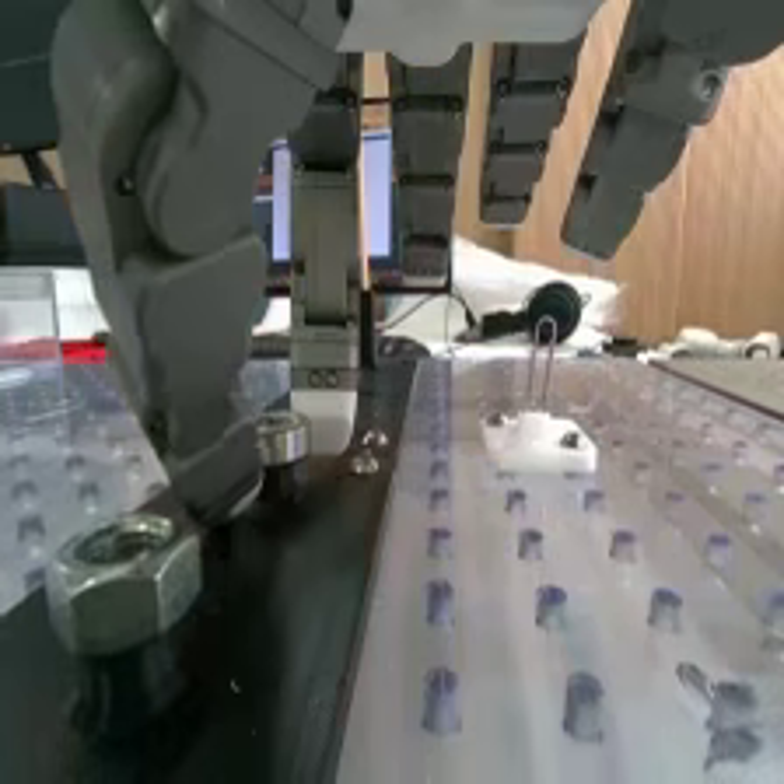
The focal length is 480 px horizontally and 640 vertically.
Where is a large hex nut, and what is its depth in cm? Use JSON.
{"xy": [113, 589], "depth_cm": 6.5}
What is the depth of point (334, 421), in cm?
14.7
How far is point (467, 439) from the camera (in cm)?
20.6
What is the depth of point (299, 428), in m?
0.135
